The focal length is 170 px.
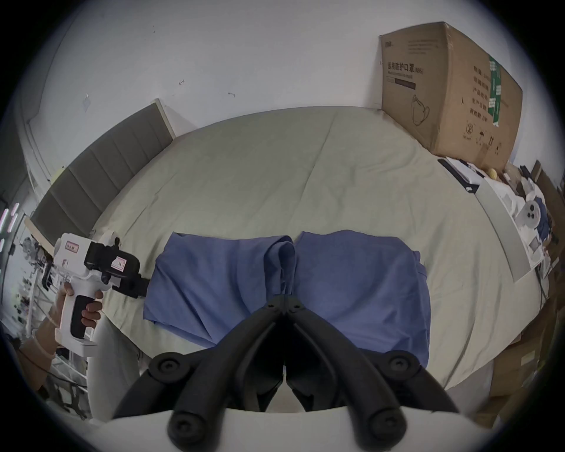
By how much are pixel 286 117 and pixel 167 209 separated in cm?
65.5

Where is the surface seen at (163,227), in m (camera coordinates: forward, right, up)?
(0.335, -0.282, -0.003)

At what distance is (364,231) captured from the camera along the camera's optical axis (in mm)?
250

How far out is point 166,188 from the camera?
18.04 inches

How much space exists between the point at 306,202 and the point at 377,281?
0.187 m

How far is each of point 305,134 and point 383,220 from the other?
1.381 feet

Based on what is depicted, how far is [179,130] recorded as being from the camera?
1.011 m

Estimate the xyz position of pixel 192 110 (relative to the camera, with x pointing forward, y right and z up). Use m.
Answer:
(0.891, -0.639, 0.826)

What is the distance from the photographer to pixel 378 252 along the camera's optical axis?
0.209m

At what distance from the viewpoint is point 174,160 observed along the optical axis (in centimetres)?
62.9

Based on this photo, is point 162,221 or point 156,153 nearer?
point 162,221

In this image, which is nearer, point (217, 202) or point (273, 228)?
point (273, 228)

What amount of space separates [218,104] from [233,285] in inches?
45.38

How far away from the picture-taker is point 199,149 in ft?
2.066

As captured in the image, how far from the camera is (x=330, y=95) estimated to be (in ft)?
2.490

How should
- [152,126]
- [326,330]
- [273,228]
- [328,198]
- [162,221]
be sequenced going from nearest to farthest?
[326,330], [273,228], [328,198], [162,221], [152,126]

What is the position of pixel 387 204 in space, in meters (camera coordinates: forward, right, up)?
(0.277, 0.199, 0.042)

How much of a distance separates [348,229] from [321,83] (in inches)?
37.33

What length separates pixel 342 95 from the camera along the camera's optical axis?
0.744 m

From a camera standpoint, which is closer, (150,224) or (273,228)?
(273,228)

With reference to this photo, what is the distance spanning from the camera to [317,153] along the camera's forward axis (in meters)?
0.420

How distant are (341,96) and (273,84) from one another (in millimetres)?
406

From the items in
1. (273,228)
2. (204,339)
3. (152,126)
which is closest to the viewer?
(204,339)
